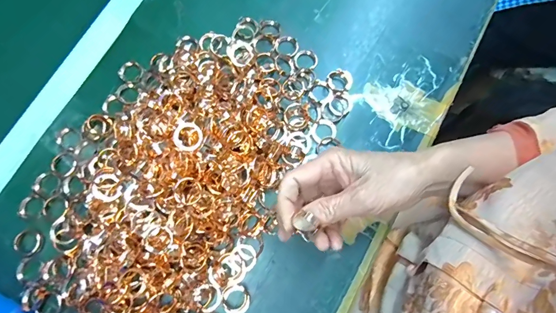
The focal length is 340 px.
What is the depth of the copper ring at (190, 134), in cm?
34.2
